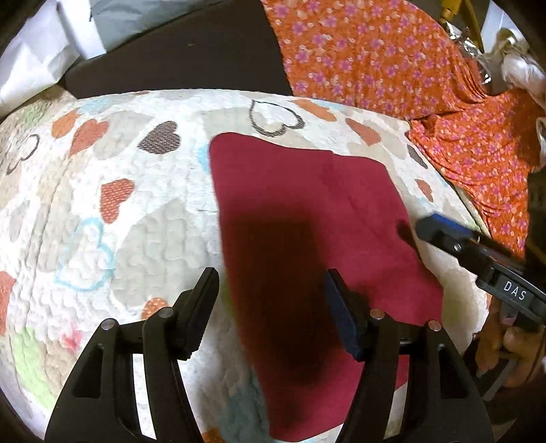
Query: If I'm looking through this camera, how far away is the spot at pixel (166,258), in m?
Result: From the viewpoint of this photo, the spot at pixel (166,258) is 0.186 m away.
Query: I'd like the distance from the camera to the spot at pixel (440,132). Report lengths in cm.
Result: In this image, the depth of the spot at pixel (440,132) is roughly 42.7 cm.
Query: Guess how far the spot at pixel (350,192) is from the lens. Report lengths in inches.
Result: The spot at pixel (350,192) lies at roughly 7.3 in from the camera.
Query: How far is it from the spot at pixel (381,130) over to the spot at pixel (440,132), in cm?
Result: In the real scene, the spot at pixel (381,130) and the spot at pixel (440,132) are separated by 23.0 cm, point to point.
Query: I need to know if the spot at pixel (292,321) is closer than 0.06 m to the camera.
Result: No.
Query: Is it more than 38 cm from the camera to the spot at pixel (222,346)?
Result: No.
